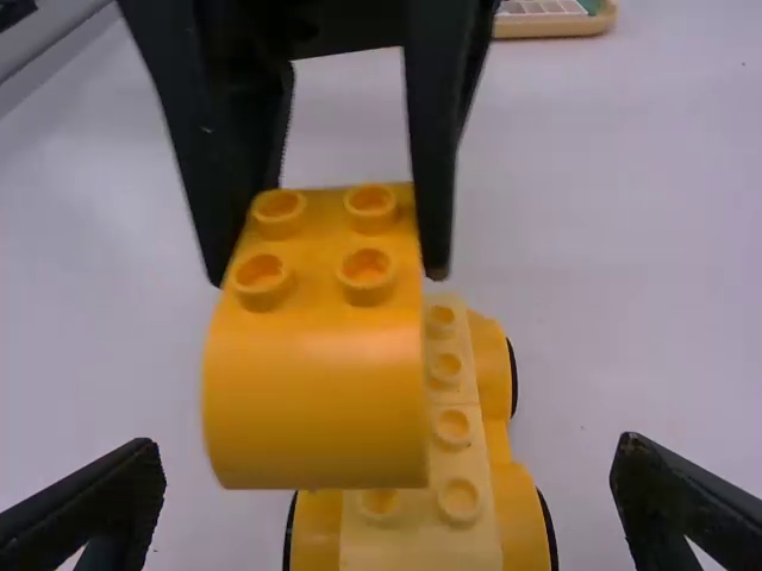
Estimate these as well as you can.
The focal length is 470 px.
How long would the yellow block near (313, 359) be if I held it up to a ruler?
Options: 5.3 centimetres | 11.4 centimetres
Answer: 5.3 centimetres
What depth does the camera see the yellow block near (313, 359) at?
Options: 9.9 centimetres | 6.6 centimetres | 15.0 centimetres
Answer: 6.6 centimetres
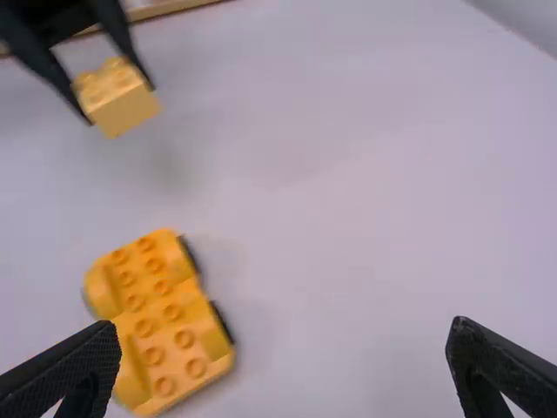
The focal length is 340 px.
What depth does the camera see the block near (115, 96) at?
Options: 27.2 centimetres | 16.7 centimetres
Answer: 16.7 centimetres
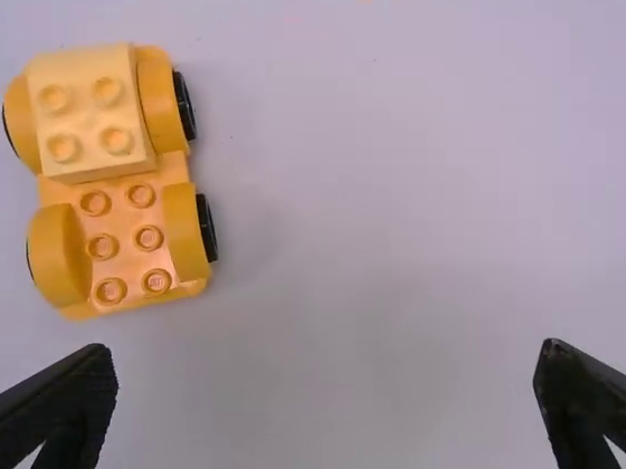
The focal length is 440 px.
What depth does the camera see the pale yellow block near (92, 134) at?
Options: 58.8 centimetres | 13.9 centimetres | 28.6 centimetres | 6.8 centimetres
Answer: 13.9 centimetres
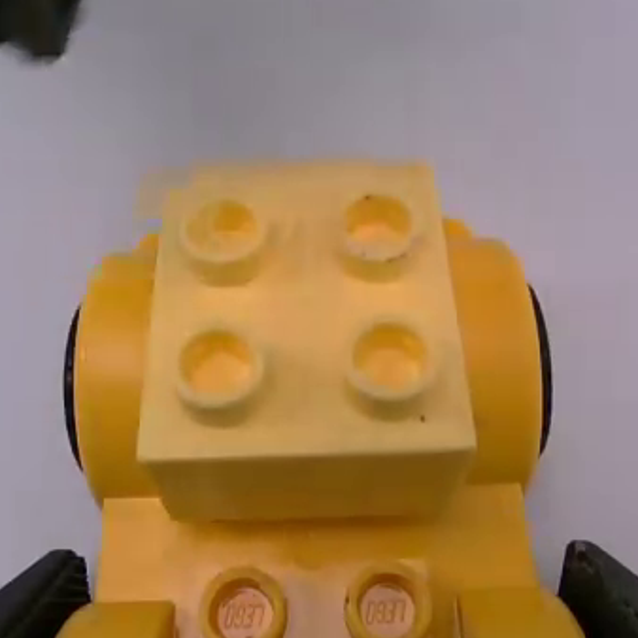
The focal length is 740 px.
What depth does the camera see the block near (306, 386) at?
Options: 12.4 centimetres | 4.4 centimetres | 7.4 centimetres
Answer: 7.4 centimetres
